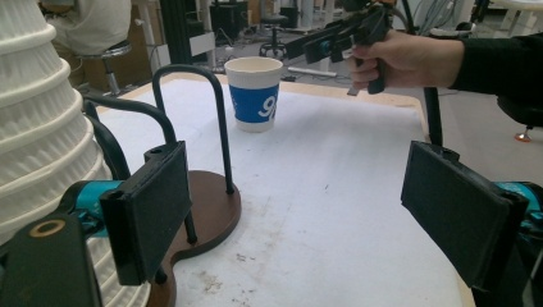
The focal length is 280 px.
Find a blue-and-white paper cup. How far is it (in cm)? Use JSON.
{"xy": [256, 92], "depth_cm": 37.2}
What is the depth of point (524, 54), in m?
0.318
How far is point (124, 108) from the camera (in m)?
0.160
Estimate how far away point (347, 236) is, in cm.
24.5
